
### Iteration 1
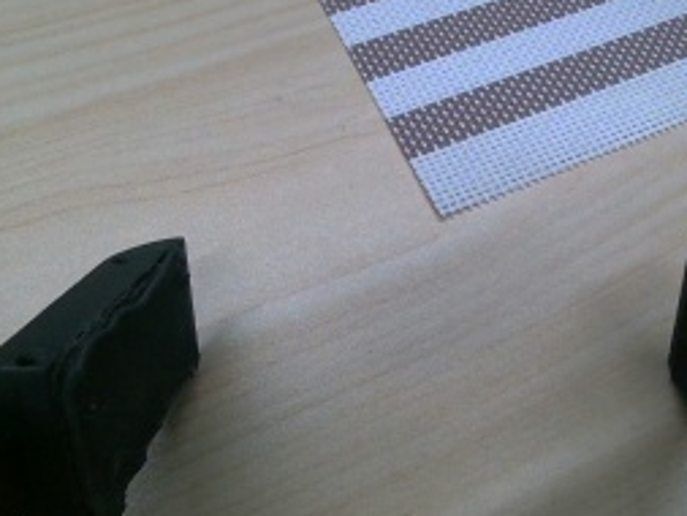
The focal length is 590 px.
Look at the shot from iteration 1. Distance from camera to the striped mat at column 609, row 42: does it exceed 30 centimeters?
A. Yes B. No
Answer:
B

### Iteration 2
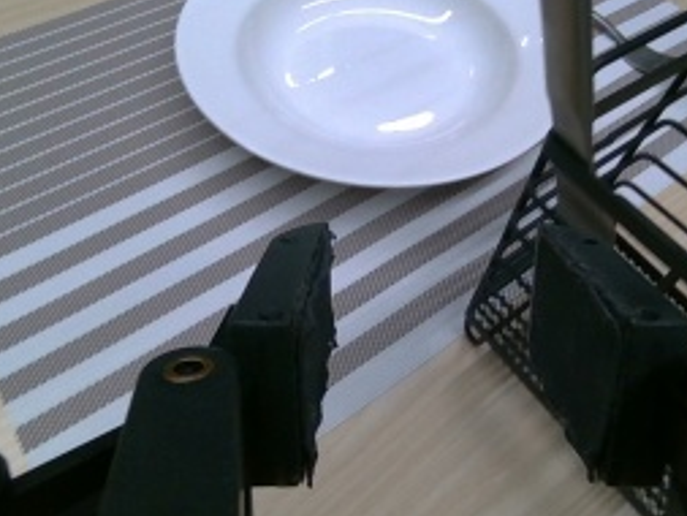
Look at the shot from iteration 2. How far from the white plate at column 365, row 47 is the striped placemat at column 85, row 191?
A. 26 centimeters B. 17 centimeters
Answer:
B
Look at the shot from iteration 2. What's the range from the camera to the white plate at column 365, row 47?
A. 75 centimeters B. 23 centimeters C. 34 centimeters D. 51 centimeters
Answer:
C

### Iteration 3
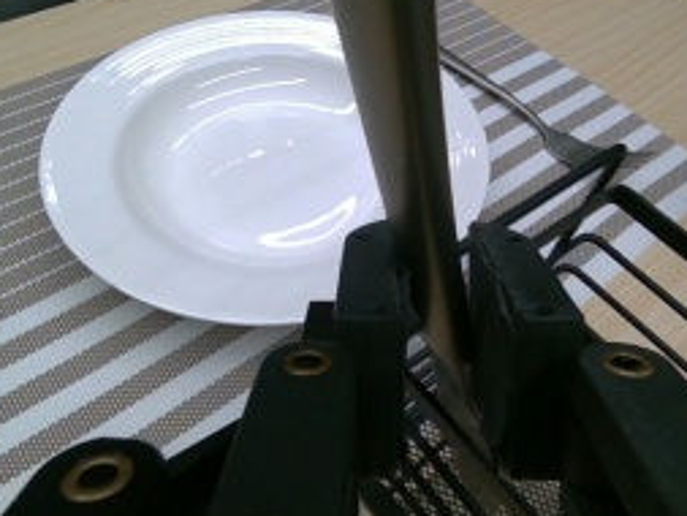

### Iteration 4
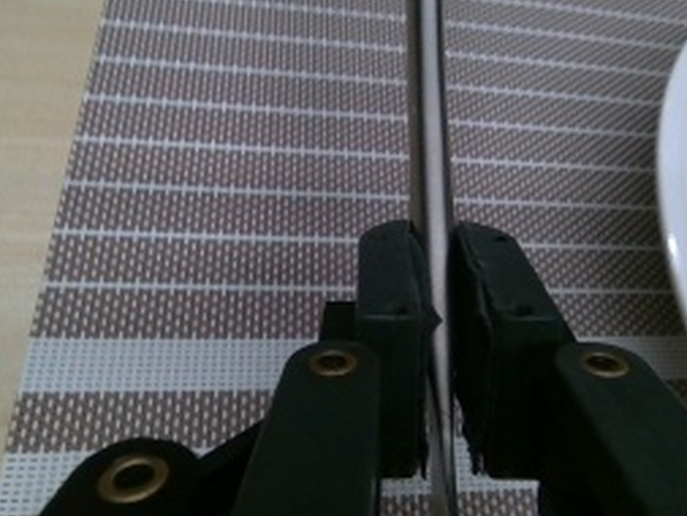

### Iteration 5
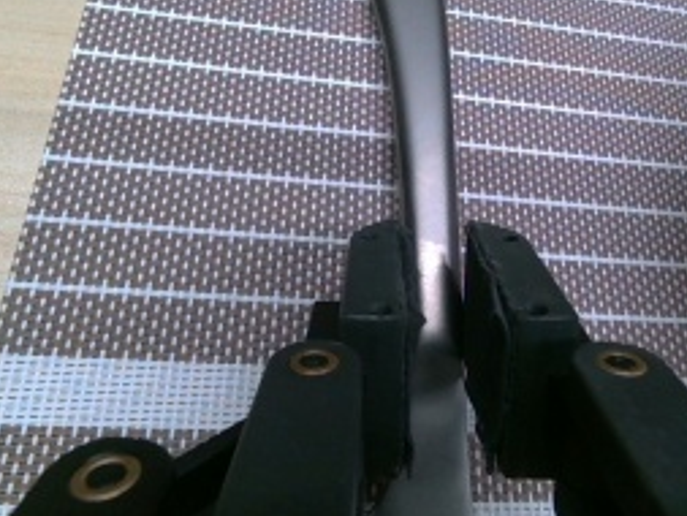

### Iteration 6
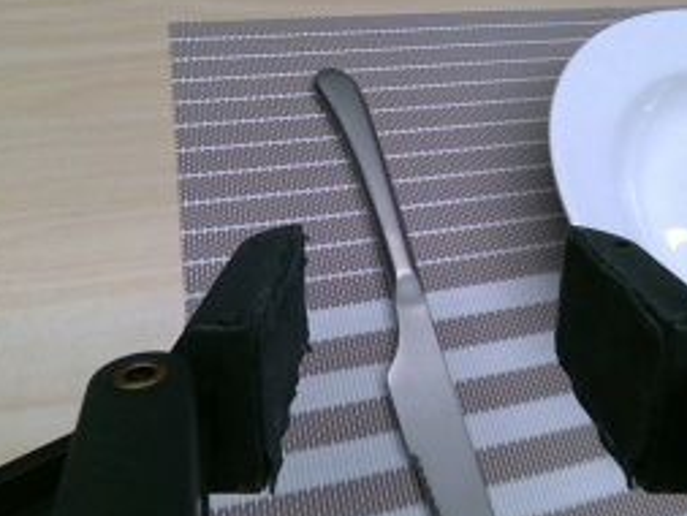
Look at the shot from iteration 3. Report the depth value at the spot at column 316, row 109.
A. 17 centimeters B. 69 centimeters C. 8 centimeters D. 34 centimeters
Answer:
D
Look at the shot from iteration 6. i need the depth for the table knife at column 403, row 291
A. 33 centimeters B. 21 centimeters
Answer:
B
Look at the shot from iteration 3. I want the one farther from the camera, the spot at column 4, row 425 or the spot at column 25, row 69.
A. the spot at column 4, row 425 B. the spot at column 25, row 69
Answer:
B
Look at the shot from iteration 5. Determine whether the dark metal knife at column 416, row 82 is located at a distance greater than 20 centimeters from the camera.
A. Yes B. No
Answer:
B
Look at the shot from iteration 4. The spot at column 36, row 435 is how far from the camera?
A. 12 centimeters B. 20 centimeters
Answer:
A
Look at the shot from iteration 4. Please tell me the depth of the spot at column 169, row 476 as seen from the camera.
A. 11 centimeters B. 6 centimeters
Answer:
B
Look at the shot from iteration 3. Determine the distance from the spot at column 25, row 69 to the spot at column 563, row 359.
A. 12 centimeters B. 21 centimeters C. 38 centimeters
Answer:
C
